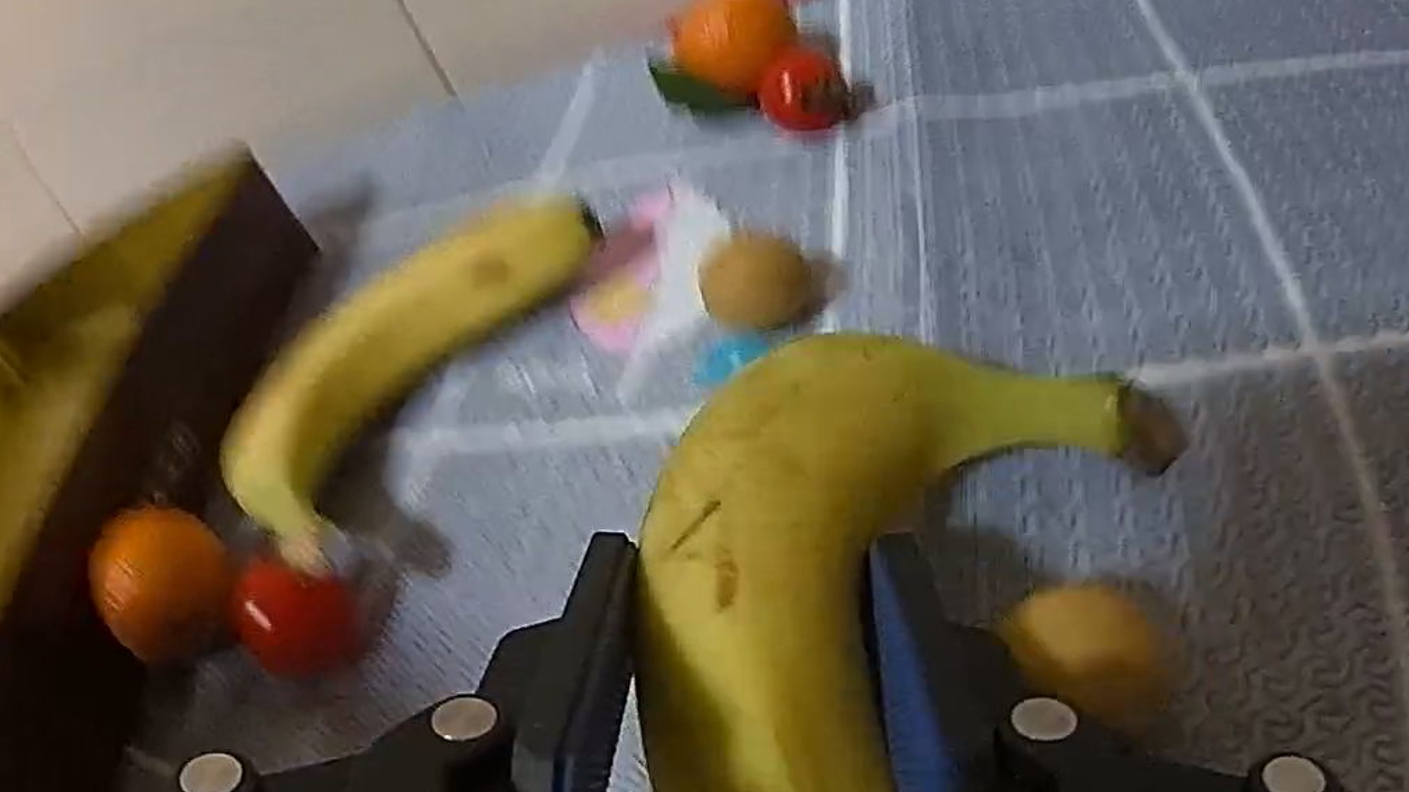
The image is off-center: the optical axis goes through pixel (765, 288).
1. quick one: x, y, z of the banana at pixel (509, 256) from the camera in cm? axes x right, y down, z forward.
(-6.4, -1.8, 22.0)
